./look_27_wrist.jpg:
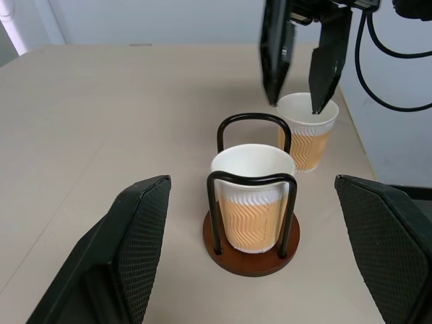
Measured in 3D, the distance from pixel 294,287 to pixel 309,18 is 24.0 cm.
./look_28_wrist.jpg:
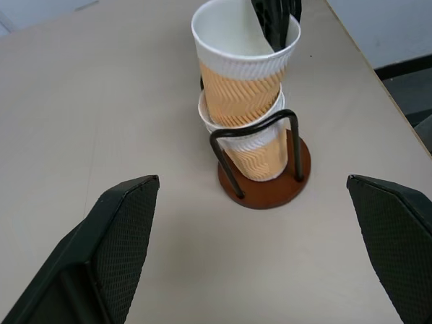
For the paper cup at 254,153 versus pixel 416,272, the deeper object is the paper cup at 254,153.
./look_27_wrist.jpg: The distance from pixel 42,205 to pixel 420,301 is 39.9 cm.
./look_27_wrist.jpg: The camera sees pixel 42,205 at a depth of 36.0 cm.
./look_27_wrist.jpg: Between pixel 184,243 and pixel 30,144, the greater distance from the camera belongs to pixel 30,144.
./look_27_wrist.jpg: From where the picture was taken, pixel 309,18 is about 22.7 cm away.
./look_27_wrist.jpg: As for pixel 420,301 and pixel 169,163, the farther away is pixel 169,163.
